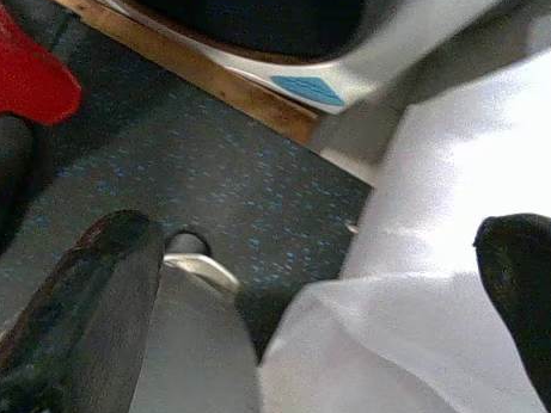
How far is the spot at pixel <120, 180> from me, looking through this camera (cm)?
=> 61.7 centimetres
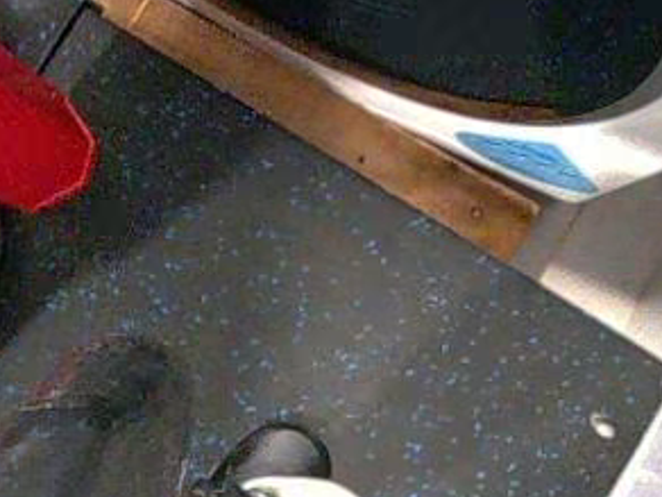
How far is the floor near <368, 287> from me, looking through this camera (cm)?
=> 63.3 centimetres
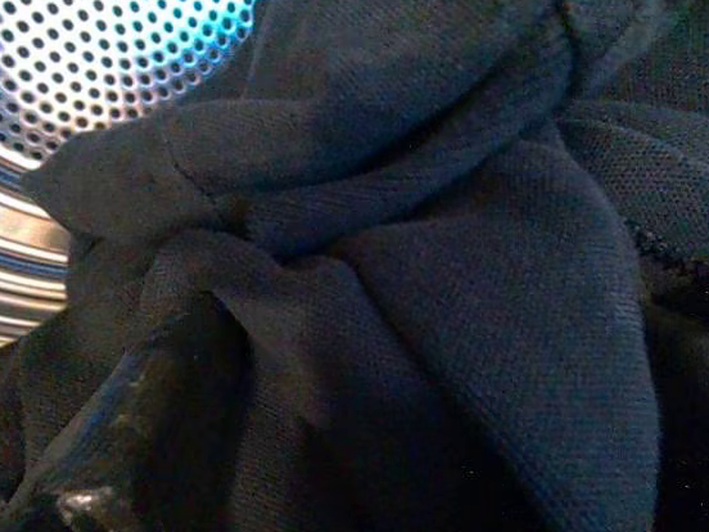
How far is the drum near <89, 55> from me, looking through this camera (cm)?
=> 39.2 centimetres
